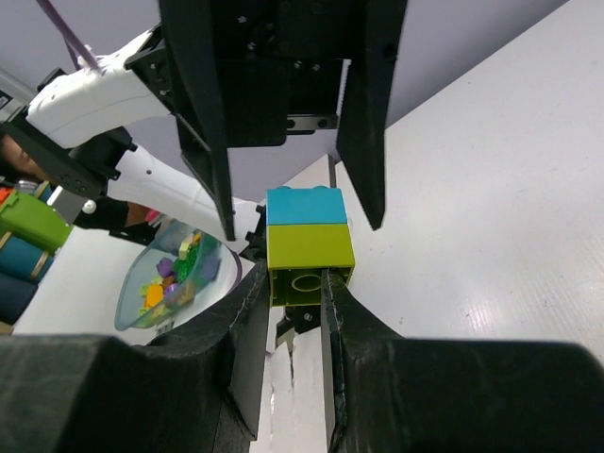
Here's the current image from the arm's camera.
Question: How far is the spot at pixel x=296, y=437 to the spot at pixel x=259, y=68, in centimeters? Roughly is fine.
Answer: 39

Question: Compare the depth of the spot at pixel x=296, y=437 and the spot at pixel x=231, y=66. Which is farther?
Answer: spot at pixel x=296, y=437

Question: Estimate the distance between the camera and the spot at pixel x=290, y=272. (in centimeters) Roughly is fine.
Answer: 14

Question: am i right that the spot at pixel x=259, y=68 is further from camera than the spot at pixel x=554, y=28
Return a boolean.
Answer: false

Question: What distance separates the spot at pixel x=461, y=298 from the camera, in centimeters? Roughly is fine.
Answer: 42

Question: What's the distance from my viewpoint to the spot at pixel x=414, y=89, in centimeters? Roughly is fine.
Answer: 69

